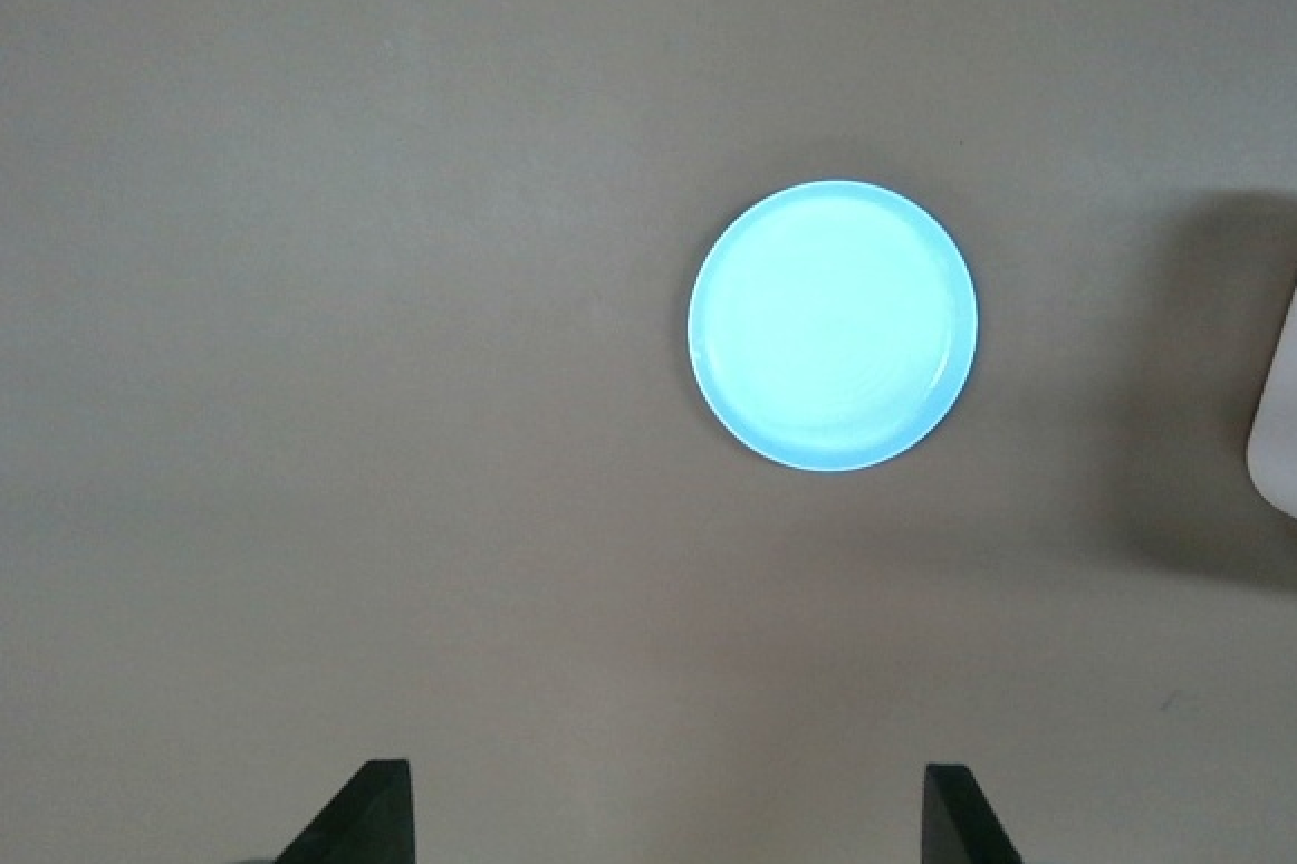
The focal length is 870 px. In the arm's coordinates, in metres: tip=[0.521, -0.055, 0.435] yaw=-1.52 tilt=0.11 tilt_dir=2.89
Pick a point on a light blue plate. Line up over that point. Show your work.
Light blue plate: pixel (836, 302)
Spot straight below the gripper: (727, 453)
Error right in the image: about 0.072 m
Error up in the image: about 0.099 m
Image right, in the arm's axes = (cos(yaw), sin(yaw)) = (cos(-1.52), sin(-1.52)) = (0.051, -0.999)
Image up, in the arm's axes = (-sin(yaw), cos(yaw)) = (0.999, 0.051)
Move = error right * image right + error up * image up = 0.072 * (0.051, -0.999) + 0.099 * (0.999, 0.051) = (0.103, -0.067) m
Target = tip + move = (0.521, -0.055) + (0.103, -0.067) = (0.624, -0.122) m
Length of the move = sqrt(0.103^2 + (-0.067)^2) = 0.123 m
Lined up to begin with (within 0.02 m)? 0.123 >= 0.02, so no
